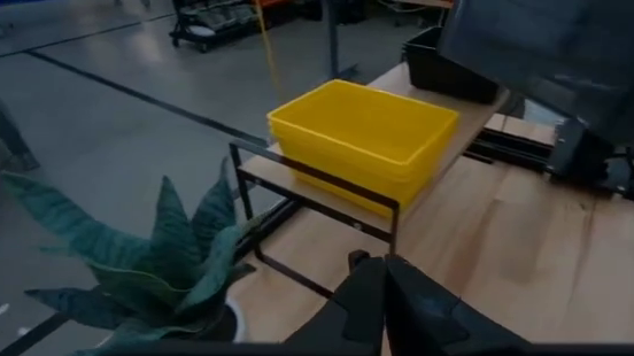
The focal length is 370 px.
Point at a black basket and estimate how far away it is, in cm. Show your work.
Pixel: (438, 75)
Edge pixels: (411, 40), (469, 99)
Size in pixels = √((469 - 411)² + (99 - 40)²) = 83 px
Physical size ≈ 12.6 cm
Distance = focal length · physical size / size in pixels = 370 · 12.6 / 83 = 56.2 cm
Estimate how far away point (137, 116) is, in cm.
285.9
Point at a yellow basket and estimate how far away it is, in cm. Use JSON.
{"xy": [366, 133], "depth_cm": 41.9}
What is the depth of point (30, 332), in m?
1.463
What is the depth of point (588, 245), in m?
0.525
